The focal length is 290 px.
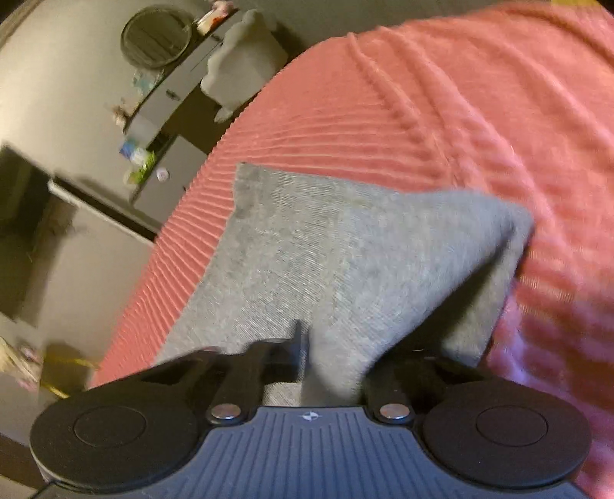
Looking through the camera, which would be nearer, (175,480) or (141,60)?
(175,480)

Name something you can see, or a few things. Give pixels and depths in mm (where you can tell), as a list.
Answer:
- pants [345,253]
- bedspread [480,115]: 158 mm

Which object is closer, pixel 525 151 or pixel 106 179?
pixel 525 151

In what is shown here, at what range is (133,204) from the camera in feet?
3.704

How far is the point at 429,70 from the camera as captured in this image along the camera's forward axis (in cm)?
20.6

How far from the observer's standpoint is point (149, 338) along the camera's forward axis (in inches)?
13.46

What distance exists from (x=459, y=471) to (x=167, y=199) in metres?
1.416

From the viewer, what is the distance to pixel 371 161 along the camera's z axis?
0.210m

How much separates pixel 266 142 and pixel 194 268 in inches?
7.31

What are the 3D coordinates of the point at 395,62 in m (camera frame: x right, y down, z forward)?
(0.089, -0.216, 0.246)

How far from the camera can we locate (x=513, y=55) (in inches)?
5.93

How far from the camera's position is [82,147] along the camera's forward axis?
112.2cm

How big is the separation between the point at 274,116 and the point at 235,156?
0.084 meters

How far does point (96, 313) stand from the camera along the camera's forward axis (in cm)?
149.8

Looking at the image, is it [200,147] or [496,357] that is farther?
[200,147]

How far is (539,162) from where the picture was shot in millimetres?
120

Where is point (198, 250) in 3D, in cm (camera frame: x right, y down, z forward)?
(-14.2, -1.5, 33.9)

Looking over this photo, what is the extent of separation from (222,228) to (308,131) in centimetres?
14.6
